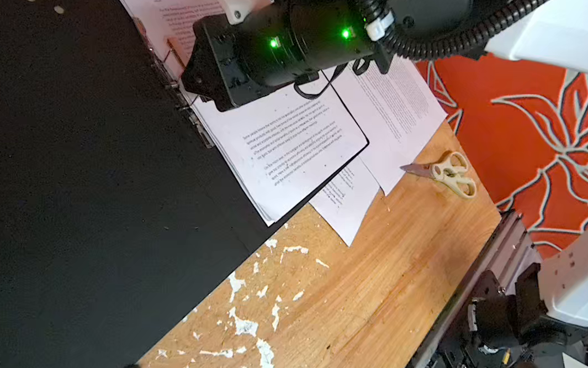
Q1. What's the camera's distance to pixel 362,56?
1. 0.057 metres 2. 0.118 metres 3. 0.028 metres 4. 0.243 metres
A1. 4

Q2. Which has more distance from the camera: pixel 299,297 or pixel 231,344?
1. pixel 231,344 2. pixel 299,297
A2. 2

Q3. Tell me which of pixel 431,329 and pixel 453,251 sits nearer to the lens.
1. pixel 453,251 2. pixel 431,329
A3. 2

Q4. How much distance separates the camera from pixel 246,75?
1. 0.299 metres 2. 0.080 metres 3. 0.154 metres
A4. 1

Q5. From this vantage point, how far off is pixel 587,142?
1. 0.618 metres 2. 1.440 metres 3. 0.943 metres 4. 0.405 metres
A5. 1

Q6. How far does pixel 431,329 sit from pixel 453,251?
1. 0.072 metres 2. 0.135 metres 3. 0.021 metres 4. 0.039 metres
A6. 2

